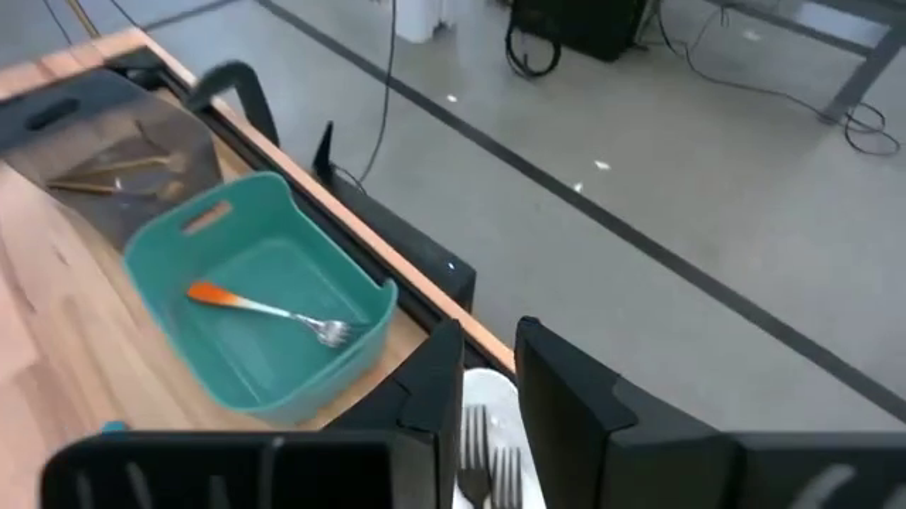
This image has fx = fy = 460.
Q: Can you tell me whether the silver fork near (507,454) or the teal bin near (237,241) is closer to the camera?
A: silver fork
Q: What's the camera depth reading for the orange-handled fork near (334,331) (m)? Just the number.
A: 0.395
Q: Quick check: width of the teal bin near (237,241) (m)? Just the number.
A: 0.148
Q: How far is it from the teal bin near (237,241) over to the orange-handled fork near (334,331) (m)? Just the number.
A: 0.137
